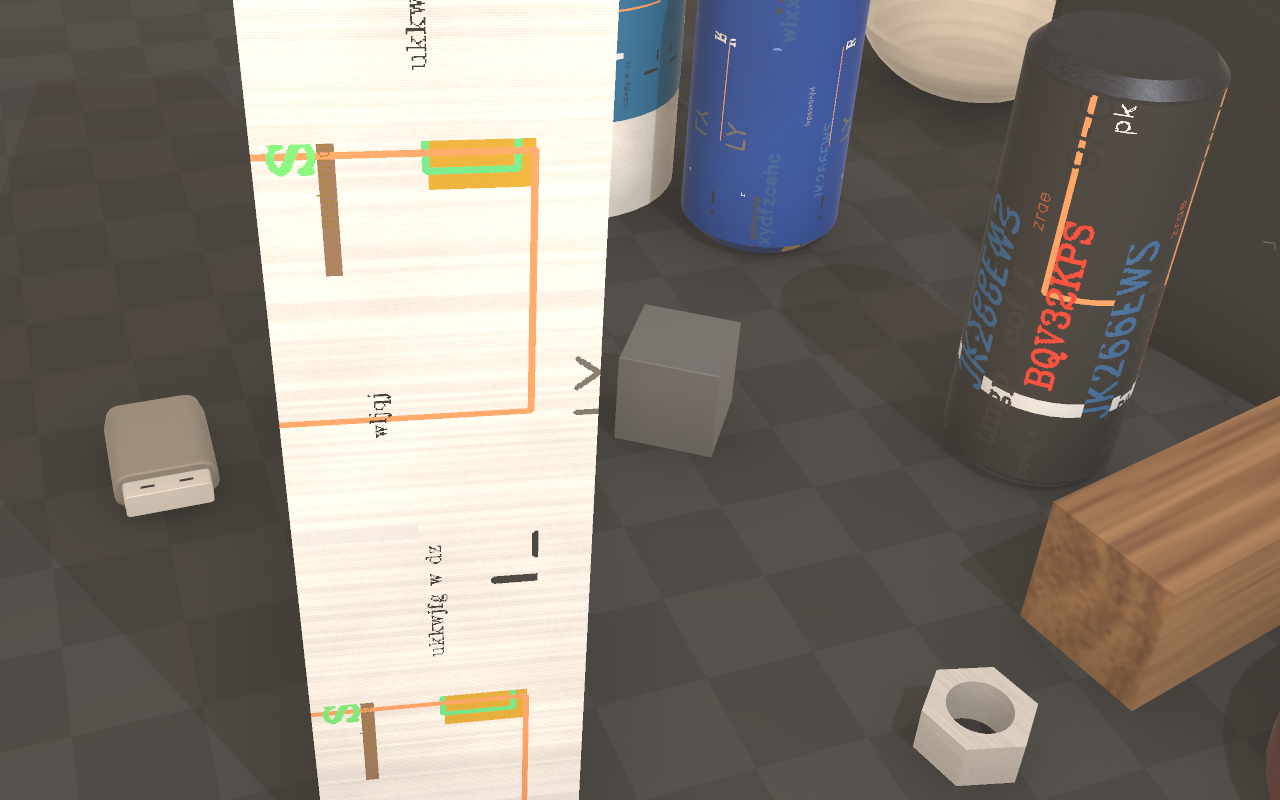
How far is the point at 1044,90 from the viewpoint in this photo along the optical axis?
39.4cm

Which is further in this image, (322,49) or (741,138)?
(741,138)

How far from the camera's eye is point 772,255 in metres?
0.561

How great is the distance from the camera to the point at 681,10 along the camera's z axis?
55.5 cm

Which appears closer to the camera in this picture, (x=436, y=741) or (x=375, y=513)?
(x=375, y=513)

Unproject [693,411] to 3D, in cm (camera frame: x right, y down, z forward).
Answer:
(1.6, 0.3, 45.4)

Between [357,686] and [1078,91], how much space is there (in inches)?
9.12

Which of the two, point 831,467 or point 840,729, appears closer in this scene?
point 840,729

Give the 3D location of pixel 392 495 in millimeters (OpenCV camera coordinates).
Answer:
(-46, 18, 281)

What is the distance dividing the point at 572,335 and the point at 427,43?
0.060 metres

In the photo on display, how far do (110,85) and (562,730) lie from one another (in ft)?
1.410

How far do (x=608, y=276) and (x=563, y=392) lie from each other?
273 millimetres

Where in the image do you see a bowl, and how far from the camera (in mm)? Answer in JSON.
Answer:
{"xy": [958, 41], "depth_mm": 718}

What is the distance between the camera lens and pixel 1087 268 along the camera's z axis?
1.344 feet

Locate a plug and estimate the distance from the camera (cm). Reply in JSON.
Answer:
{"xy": [160, 455], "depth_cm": 43.0}

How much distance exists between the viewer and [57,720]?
36.7cm

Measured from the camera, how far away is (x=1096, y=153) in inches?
15.38

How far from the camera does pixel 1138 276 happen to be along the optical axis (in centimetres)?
41.3

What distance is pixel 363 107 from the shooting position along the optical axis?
0.233 m
